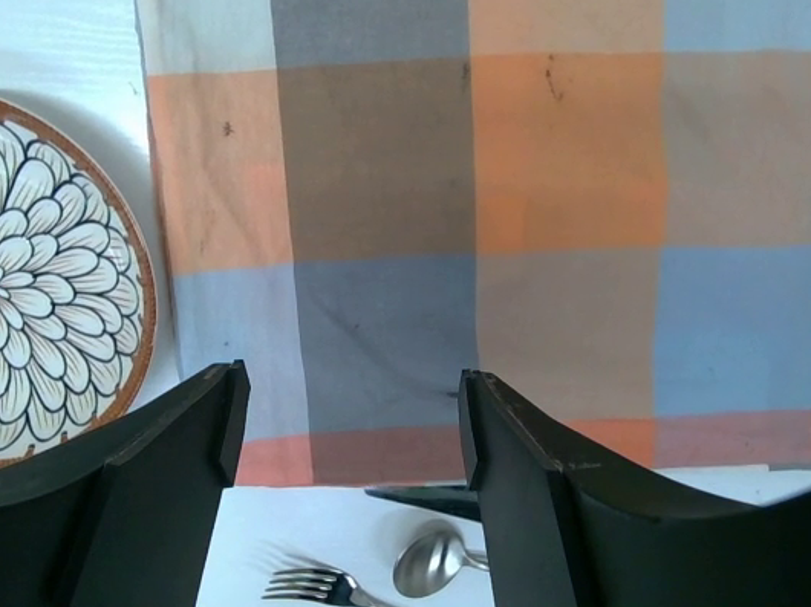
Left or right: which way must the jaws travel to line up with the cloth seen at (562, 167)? right
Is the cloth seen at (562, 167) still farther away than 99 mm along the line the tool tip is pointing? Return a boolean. True
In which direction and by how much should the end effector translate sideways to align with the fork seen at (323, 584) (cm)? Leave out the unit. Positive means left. 2.7
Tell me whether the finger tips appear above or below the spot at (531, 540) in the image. Above
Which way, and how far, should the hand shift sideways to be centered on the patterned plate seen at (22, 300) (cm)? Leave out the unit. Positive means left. 19.0
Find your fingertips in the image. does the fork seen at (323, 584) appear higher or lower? Lower
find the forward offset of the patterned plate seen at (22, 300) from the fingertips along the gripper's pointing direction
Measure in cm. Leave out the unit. 13.3
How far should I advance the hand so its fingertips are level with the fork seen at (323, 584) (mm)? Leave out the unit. 29
